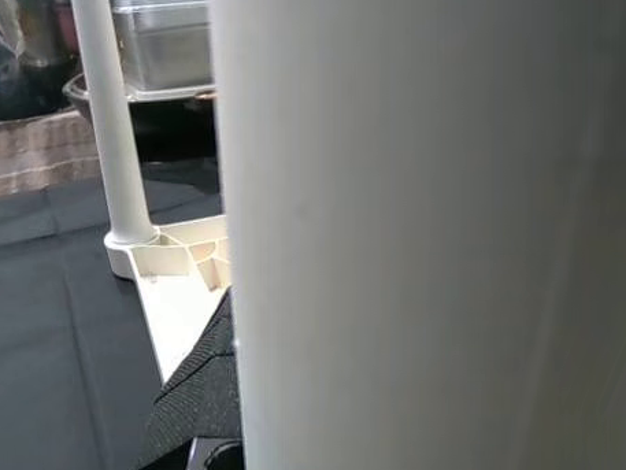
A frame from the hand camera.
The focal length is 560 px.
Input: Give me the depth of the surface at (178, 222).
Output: Around 599 millimetres.
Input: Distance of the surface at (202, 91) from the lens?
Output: Around 782 millimetres.
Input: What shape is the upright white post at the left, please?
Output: It is a long, rounded cylinder.
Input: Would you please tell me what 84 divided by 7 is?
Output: It is 12.
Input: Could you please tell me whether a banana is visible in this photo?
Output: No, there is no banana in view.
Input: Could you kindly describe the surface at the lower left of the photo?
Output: It is a dark surface with faint creases, like a cloth or sheet.
